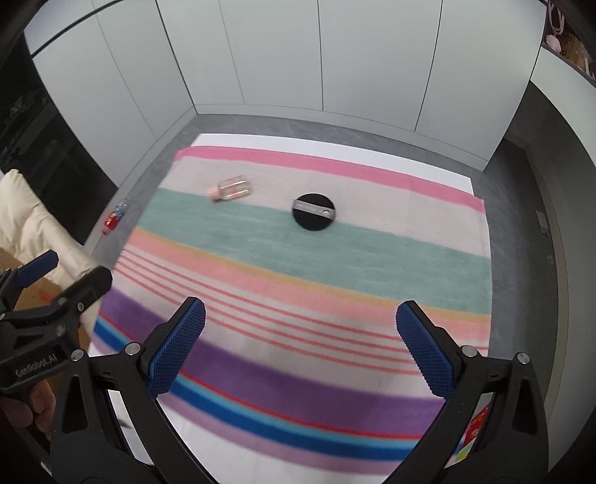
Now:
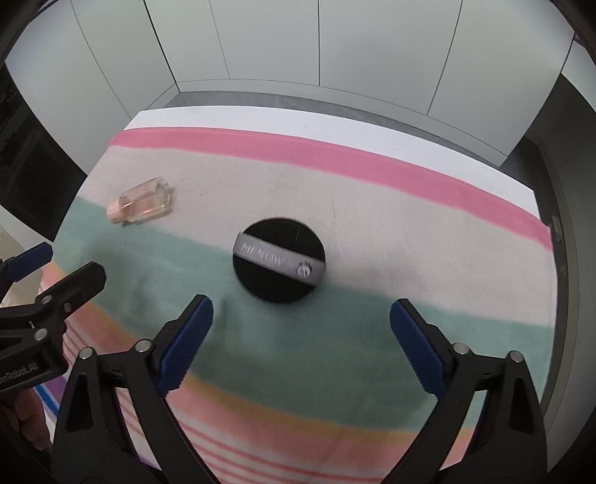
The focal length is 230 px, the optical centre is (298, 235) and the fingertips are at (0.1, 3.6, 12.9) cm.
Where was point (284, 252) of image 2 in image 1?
[317, 206]
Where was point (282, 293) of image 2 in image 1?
[316, 226]
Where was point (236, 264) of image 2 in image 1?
[294, 212]
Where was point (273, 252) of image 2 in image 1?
[311, 206]
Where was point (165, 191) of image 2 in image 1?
[244, 183]
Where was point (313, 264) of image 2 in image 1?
[330, 210]
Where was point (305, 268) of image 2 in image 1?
[326, 212]
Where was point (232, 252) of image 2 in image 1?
[291, 208]
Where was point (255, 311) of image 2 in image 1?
[303, 234]
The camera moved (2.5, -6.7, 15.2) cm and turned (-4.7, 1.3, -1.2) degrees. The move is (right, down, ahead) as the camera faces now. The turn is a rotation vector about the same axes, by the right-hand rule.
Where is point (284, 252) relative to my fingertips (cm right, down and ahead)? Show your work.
Same point in image 1: (317, 206)
Lens distortion: small
Corrected for the turn = (317, 206) rotated by (4.7, -1.3, 1.2) degrees = (313, 187)
Shift in y = 187 - 252 = -65 px
Pixels from centre = 187 - 235 = -48 px
Depth = (focal length × move down - pixels from centre × move ahead) / shift = (230 × (-6.7) - (-48) × 15.2) / (-65) = (-1541 - (-729.6)) / (-65) = -811.4 / (-65) = 12.5 cm
Right of the camera = (x - centre x) × depth / focal length = (284 - 298) × 12.5 / 230 = -0.8 cm
Down from the camera = (y - centre y) × depth / focal length = (252 - 235) × 12.5 / 230 = 0.9 cm
Offset = (right, down, depth) - fingertips = (-0.8, 0.9, 12.5) - (0.1, 3.6, 12.9) = (-0.9, -2.7, -0.4) cm
If I closed now, would that point be between the fingertips? no
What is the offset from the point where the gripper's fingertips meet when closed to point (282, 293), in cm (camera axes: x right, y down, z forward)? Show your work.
Same point in image 1: (316, 226)
Lens distortion: small
Corrected for the turn = (316, 226) rotated by (4.7, -1.3, 1.2) degrees = (311, 207)
Shift in y = 207 - 293 = -86 px
Pixels from centre = 207 - 235 = -28 px
Depth = (focal length × move down - pixels from centre × move ahead) / shift = (230 × (-6.7) - (-28) × 15.2) / (-86) = (-1541 - (-425.6)) / (-86) = -1115.4 / (-86) = 13.0 cm
Right of the camera ≈ -1.0 cm
Down from the camera ≈ 3.4 cm
Offset = (right, down, depth) - fingertips = (-1.0, 3.4, 13.0) - (0.1, 3.6, 12.9) = (-1.1, -0.2, 0.1) cm
If I closed now, would that point be between the fingertips? yes
